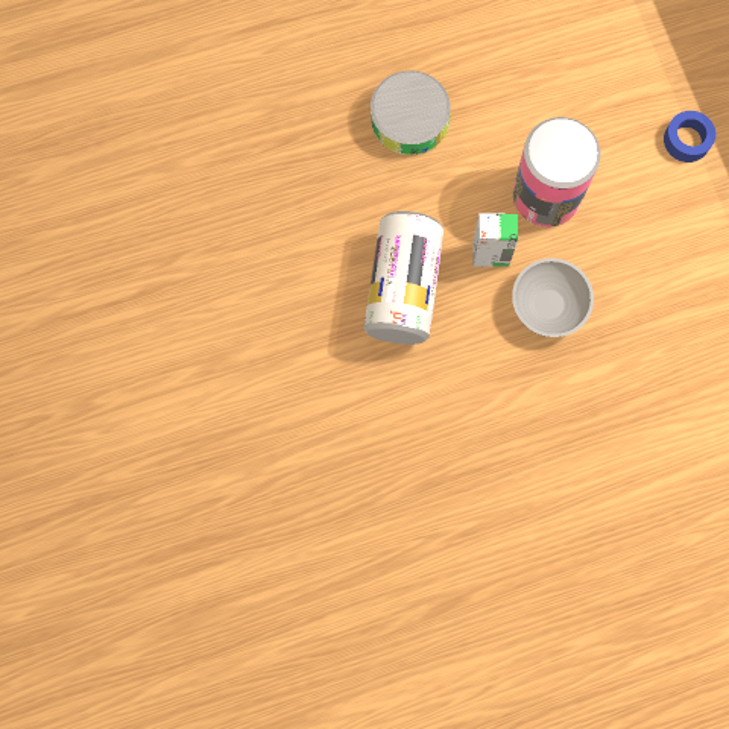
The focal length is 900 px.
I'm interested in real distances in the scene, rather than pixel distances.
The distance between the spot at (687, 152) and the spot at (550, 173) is 19.8 centimetres.
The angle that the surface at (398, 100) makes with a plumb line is 90 deg.
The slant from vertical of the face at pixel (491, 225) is 90 deg.
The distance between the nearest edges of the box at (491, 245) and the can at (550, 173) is 3.2 centimetres.
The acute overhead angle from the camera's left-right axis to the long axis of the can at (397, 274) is 82 deg.
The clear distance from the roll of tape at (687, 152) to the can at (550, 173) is 10.7 centimetres.
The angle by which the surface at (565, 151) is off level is 0 deg.
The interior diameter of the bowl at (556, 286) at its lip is 7.7 centimetres.
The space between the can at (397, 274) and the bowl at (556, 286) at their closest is 7.8 centimetres.
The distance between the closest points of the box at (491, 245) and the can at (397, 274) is 3.2 centimetres.
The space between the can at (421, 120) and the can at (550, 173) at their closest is 9.0 centimetres.
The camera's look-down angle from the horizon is 77 deg.
